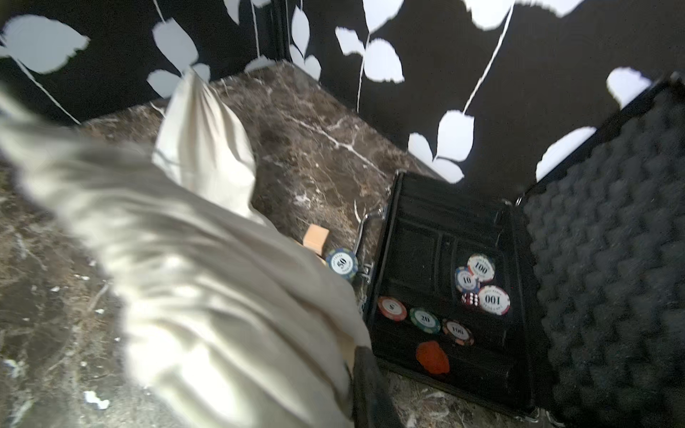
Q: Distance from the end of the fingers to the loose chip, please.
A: ~195 mm.
